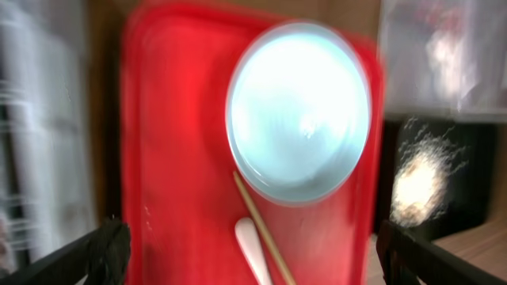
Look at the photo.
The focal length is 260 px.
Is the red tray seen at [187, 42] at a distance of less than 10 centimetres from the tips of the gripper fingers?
no
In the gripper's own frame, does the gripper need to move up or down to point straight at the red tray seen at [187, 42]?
up
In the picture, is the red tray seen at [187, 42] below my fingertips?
no
